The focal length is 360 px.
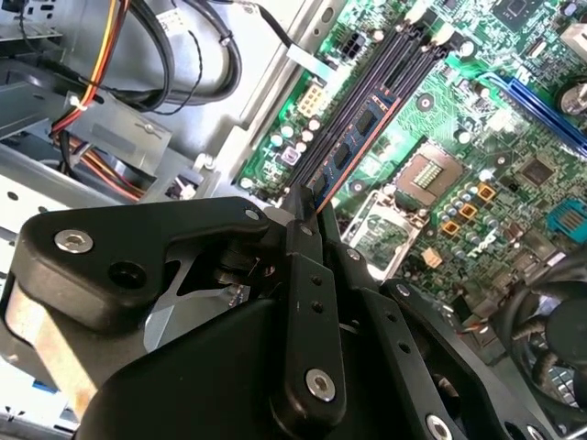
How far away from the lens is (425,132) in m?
0.25

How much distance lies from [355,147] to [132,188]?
194 millimetres

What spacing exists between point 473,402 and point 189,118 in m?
0.24

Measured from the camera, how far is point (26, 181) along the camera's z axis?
12.2 cm

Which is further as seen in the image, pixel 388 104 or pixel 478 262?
pixel 478 262

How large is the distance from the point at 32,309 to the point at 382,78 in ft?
0.73

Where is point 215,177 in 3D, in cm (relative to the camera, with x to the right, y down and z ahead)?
(-5.7, -3.1, 26.8)

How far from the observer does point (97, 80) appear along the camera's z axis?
0.19m

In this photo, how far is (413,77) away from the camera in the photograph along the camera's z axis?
231mm

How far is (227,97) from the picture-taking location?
0.850 ft

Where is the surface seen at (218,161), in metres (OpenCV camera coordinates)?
(-0.055, -0.043, 0.272)

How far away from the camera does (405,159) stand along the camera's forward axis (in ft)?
0.87

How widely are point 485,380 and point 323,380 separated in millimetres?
49

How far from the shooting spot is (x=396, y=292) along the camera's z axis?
4.41 inches

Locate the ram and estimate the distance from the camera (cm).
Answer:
(367, 124), 13.2 cm

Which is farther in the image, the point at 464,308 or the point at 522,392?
the point at 464,308

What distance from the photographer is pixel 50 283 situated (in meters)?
0.06

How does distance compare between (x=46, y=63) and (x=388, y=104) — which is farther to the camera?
(x=46, y=63)
